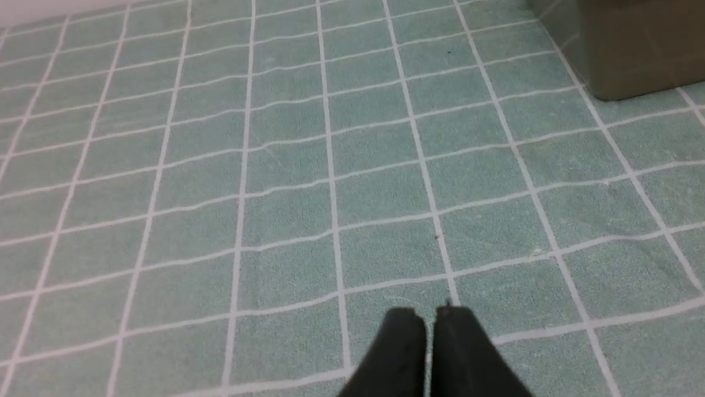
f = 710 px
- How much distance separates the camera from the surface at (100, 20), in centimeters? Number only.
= 55.3
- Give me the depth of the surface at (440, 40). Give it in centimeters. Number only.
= 45.0
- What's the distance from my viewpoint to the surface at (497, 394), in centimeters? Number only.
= 8.6
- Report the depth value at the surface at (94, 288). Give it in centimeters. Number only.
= 33.9
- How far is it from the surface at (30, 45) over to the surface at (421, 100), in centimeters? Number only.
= 31.0
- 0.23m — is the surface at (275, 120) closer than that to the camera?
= nope
